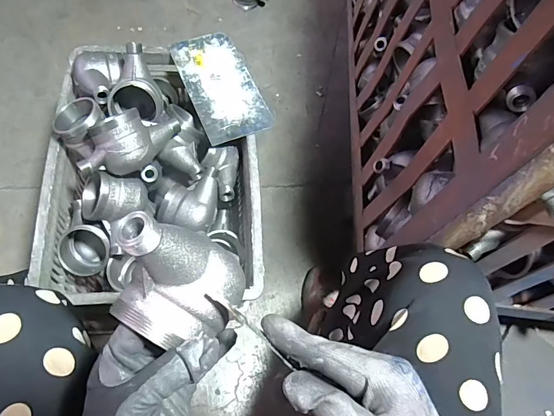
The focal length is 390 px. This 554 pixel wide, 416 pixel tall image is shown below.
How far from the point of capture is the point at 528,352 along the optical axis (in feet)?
3.030

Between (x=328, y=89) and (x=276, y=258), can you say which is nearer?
(x=276, y=258)

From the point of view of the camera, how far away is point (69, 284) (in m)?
0.673

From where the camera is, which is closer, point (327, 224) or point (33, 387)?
point (33, 387)

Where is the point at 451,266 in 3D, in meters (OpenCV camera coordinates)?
(0.182, 0.061, 0.434)

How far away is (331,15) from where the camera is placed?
1.413 m

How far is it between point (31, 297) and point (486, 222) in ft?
1.661

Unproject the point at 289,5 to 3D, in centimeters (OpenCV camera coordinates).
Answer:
(4.2, -70.8, 139.0)

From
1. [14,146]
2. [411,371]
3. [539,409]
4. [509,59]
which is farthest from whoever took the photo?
[14,146]

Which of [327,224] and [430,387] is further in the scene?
[327,224]

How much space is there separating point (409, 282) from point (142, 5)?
130.0 centimetres

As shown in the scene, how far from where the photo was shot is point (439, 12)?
628 millimetres

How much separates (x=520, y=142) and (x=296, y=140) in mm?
743

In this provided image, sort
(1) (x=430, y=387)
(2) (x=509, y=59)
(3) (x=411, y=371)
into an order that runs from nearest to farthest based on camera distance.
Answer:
(3) (x=411, y=371) → (1) (x=430, y=387) → (2) (x=509, y=59)

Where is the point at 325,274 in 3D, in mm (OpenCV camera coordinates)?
(105, 145, 879)

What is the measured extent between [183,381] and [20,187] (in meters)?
0.969

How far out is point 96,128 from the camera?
0.589m

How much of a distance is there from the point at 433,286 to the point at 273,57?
39.87 inches

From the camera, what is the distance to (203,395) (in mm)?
776

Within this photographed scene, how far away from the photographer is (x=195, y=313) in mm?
269

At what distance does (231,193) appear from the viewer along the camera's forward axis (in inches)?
28.01

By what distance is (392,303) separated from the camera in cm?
44.2

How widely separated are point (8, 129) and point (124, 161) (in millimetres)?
732
